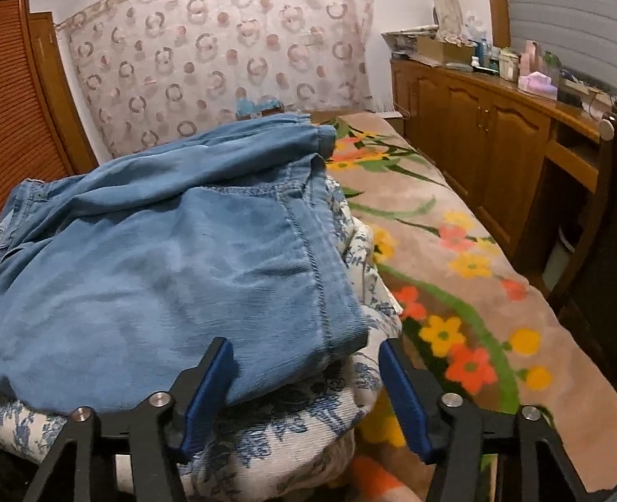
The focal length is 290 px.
(1) Judging from the image, how far is point column 253, row 381 from the floral blanket at column 457, row 288? Tell me briefly.
Solution: Around 36.2 centimetres.
(2) Judging from the image, how far is the wooden cabinet at column 490, row 139 from point column 219, row 88? Tell me briefly.
Solution: Around 172.6 centimetres.
(3) Judging from the image, how far is point column 207, row 103 from point column 464, row 420? Tell me briefly.
Solution: Around 223.1 centimetres.
